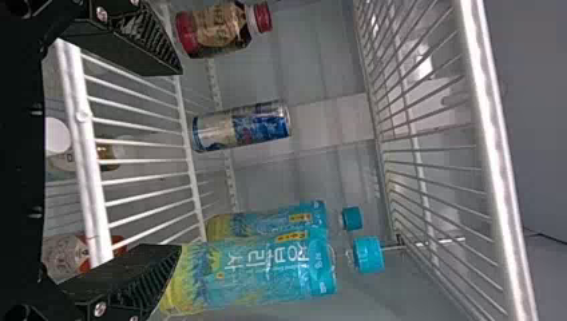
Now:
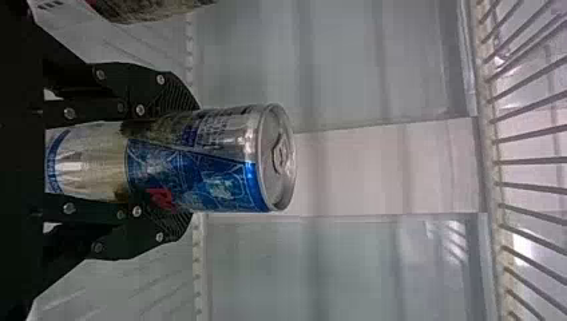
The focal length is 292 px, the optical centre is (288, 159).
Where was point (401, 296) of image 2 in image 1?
[343, 187]
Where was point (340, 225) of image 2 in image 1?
[308, 156]
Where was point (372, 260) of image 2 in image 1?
[326, 172]
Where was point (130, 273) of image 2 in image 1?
[207, 184]
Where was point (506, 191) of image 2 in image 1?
[382, 125]
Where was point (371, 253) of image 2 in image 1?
[325, 168]
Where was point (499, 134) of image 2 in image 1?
[377, 98]
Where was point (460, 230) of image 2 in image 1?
[367, 149]
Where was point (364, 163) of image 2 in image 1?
[317, 120]
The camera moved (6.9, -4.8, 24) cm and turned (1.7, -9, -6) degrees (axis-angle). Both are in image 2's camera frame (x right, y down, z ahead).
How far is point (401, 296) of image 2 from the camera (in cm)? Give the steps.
In image 1: (343, 187)
Lens distortion: small
With the camera's turn undone = (343, 187) rotated by (-1.7, 9, 6) degrees = (389, 206)
Shift in y = 206 − 296 = -90 px
Pixels from centre = 206 − 159 = 47 px
Depth = (focal length × move down − pixels from centre × move ahead) / shift = (292 × (-4.8) − 47 × 24) / (-90) = (-1401.6 − 1128) / (-90) = -2529.6 / (-90) = 28.1 cm
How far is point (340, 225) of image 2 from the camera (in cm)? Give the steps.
In image 1: (308, 156)
Lens distortion: small
With the camera's turn undone = (308, 156) rotated by (-1.7, 9, 6) degrees = (355, 169)
Shift in y = 169 − 225 = -56 px
Pixels from centre = 169 − 159 = 10 px
Depth = (focal length × move down − pixels from centre × move ahead) / shift = (292 × (-4.8) − 10 × 24) / (-56) = (-1401.6 − 240) / (-56) = -1641.6 / (-56) = 29.3 cm
